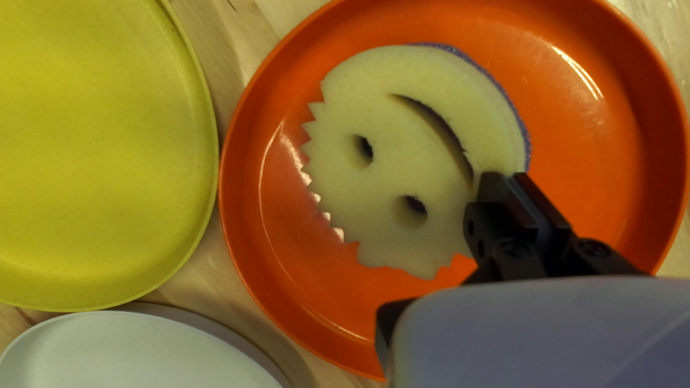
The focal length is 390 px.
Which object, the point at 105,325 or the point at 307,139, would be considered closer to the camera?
the point at 307,139

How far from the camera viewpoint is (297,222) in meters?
0.248

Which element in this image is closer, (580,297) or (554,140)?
(580,297)

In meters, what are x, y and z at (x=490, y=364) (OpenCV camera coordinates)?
(0.024, 0.028, 0.064)

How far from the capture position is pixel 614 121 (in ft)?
0.687

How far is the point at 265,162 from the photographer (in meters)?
0.234

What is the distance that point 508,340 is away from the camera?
67 mm

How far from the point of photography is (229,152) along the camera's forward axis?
0.210 m

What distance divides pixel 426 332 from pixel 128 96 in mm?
220

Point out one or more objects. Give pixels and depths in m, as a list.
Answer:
- sponge (391, 172): 0.175 m

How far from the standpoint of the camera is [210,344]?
0.953 ft

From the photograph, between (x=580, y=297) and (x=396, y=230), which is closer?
(x=580, y=297)

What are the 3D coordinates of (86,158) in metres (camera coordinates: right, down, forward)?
(-0.157, -0.022, 0.238)

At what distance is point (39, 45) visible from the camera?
215 millimetres

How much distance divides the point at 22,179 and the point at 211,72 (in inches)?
5.72

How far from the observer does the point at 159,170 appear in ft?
0.783

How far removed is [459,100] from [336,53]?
8.8 centimetres

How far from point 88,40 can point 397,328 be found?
8.98 inches
